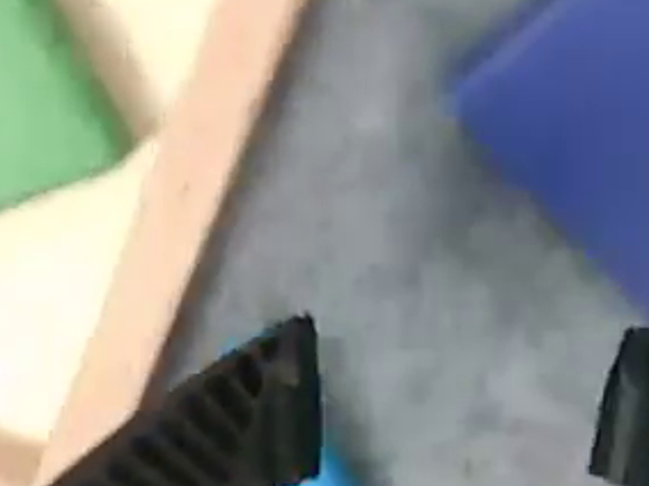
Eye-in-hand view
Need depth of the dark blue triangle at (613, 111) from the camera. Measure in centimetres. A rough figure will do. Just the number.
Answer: 13
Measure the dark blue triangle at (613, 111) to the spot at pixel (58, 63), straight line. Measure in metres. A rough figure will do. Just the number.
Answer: 0.07
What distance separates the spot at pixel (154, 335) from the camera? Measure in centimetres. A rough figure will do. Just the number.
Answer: 14
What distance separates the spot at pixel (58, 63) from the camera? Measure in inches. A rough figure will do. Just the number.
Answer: 5
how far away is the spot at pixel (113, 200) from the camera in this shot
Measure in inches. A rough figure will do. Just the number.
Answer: 6
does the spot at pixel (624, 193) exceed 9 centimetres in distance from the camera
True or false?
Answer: True.
